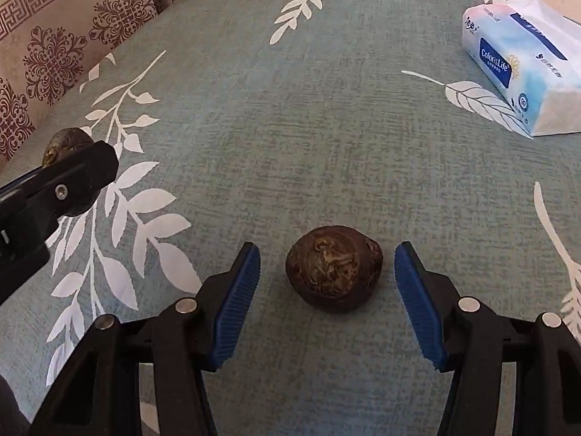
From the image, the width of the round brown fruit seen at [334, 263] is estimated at 3.9 cm.
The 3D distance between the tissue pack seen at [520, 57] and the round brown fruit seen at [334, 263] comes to 18.5 cm.
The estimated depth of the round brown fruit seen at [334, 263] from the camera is 11.3 cm.
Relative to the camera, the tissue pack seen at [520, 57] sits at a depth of 16.1 cm.
